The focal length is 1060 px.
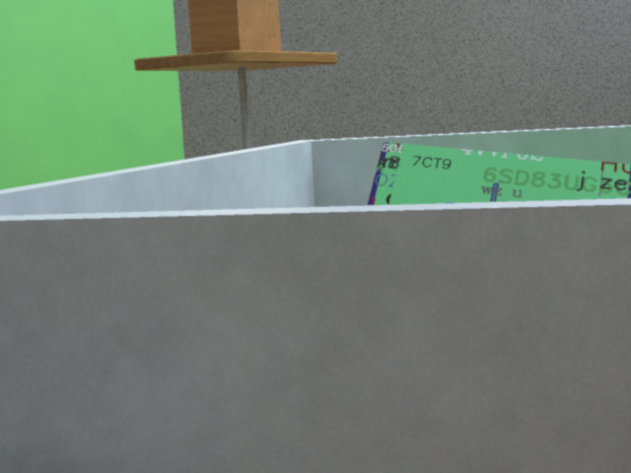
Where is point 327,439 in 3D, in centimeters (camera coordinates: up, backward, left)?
(-4.2, -21.9, -0.3)

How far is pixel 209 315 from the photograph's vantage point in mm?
223

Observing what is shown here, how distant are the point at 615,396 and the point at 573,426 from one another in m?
0.01

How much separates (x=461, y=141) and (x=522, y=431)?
39.8 centimetres

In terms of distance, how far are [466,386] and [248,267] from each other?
0.165ft

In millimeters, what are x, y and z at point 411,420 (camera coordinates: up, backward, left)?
(-37, -213, -19)

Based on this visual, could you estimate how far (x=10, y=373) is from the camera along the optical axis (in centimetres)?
23.9

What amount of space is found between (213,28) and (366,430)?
23.46 inches

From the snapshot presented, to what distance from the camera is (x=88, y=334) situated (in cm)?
23.2

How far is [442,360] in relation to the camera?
210mm

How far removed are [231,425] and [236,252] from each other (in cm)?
3.7

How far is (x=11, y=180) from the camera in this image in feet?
4.09

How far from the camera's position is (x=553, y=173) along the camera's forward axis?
438mm

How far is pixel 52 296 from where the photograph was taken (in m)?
0.23

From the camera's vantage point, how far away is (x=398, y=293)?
210 mm

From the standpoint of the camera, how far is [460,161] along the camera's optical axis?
0.45 m

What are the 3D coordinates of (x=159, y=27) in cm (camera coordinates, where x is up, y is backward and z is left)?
(26.2, -133.0, 19.6)
